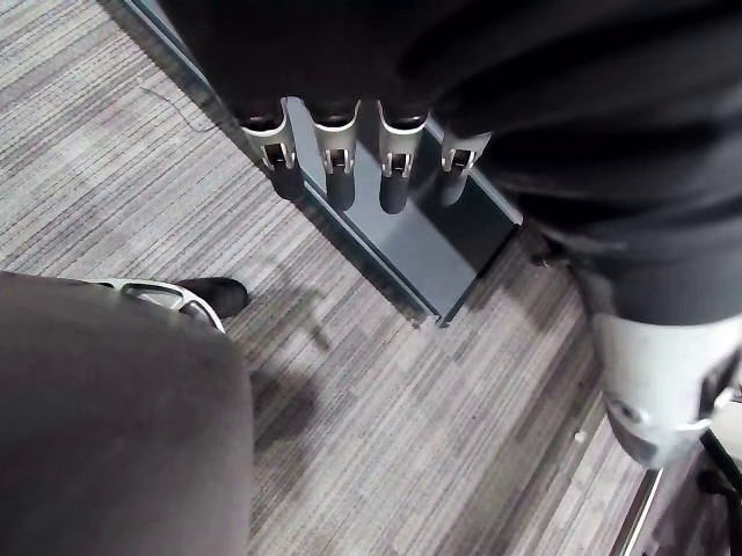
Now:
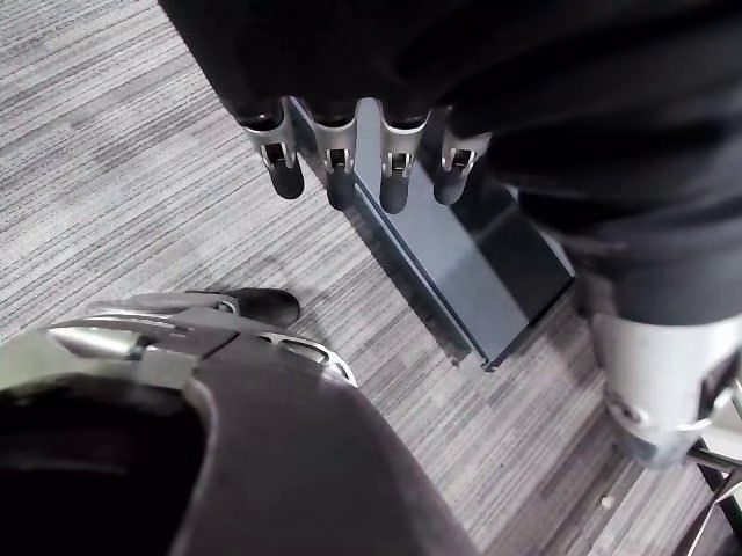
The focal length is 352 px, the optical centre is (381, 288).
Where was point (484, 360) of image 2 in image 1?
[437, 317]
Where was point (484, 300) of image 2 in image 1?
[429, 258]
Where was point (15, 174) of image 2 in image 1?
out of view
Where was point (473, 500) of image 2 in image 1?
[450, 454]
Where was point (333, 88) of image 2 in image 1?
on the gripper
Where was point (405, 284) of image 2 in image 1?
[355, 255]
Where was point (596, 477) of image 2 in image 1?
[567, 415]
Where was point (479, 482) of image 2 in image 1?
[454, 437]
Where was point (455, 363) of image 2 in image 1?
[416, 326]
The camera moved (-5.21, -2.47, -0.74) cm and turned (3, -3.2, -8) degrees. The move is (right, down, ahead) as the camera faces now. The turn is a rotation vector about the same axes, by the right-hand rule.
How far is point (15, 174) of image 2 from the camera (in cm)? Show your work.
Match in image 1: out of view, so can't triangulate
Depth by eye ≈ 50.4 cm
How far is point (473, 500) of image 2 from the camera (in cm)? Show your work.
Match in image 1: (450, 454)
Lens distortion: small
Corrected for the turn = (450, 454) rotated by (-3, 3.2, 8) degrees = (447, 489)
Disparity in x = 447 − 473 = -26 px
Pixels from centre = 447 − 381 = 66 px
Depth = (focal length × move right − pixels from centre × move ahead) ÷ disparity = (352 × (-5.21) − 66 × (-0.74)) ÷ (-26) = (-1833.92 − (-48.84)) ÷ (-26) = -1785.08 ÷ (-26) = 68.7 cm
